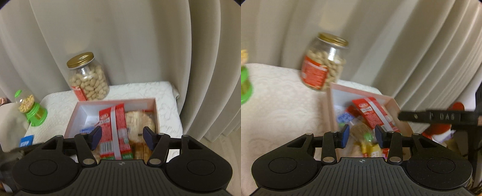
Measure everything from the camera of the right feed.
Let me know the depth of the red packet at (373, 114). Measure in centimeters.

25.0 cm.

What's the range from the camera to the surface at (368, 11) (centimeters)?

25.6 cm.

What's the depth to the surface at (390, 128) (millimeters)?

232 mm.

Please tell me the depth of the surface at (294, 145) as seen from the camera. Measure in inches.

2.8 in.

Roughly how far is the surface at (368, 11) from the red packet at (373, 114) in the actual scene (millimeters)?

289 mm.

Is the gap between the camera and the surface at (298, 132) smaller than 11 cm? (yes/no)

No.

